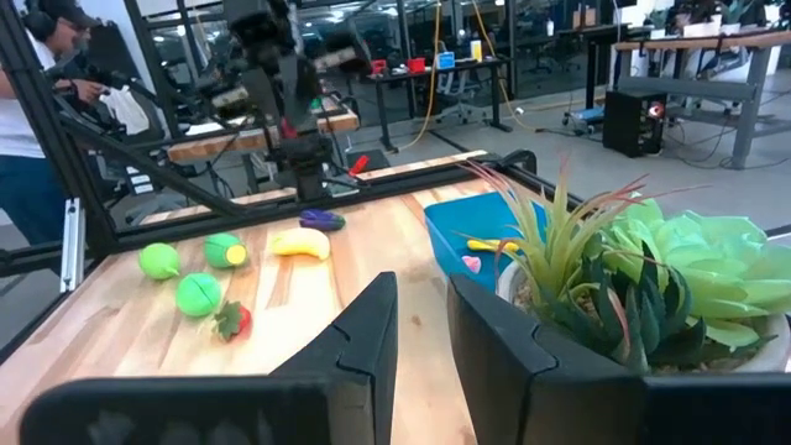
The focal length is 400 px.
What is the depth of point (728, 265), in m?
0.168
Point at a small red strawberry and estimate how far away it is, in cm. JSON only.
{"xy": [235, 319], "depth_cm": 42.3}
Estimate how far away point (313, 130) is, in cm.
66.9
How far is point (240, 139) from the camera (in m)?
1.635
